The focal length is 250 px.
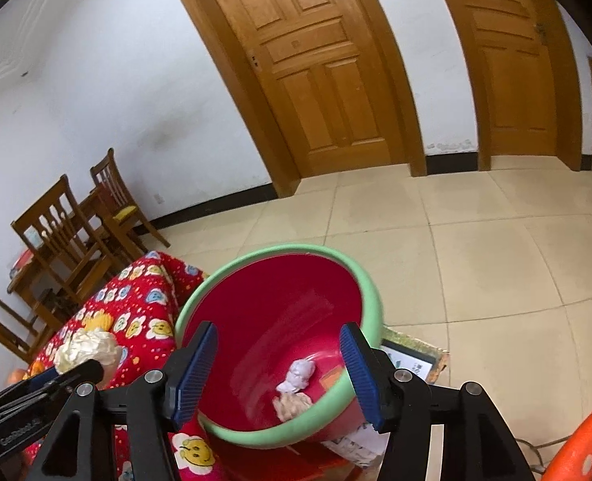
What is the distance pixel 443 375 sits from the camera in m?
0.53

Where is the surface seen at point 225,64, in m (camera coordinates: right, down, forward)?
(-0.382, -1.027, 1.158)

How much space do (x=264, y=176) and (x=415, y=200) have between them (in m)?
0.97

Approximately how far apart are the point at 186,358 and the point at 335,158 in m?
1.72

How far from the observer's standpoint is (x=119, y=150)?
1.70m

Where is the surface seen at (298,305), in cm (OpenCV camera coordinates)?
(0.4, 9.8, 37.1)

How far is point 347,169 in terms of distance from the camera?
66.20 inches

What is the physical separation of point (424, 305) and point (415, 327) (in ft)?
0.30

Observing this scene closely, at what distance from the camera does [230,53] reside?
115.6cm

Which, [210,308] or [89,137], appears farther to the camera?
[89,137]

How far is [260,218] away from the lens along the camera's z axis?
160.4 cm

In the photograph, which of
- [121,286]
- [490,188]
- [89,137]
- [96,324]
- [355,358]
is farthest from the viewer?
[89,137]

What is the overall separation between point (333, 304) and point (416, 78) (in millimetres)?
1272

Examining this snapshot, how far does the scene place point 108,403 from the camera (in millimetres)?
53

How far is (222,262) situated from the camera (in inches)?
53.77

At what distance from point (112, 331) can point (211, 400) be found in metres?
0.18

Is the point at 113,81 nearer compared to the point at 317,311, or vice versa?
the point at 317,311

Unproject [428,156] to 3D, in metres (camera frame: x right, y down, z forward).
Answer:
(0.760, -0.491, 1.250)

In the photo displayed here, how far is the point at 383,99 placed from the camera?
4.264ft

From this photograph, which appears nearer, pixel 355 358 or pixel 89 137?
pixel 355 358

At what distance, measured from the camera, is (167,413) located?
0.06m

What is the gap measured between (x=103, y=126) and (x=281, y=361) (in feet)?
7.60

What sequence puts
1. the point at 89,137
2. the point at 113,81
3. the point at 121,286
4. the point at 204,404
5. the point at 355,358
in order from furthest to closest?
the point at 89,137 > the point at 113,81 > the point at 121,286 > the point at 204,404 > the point at 355,358
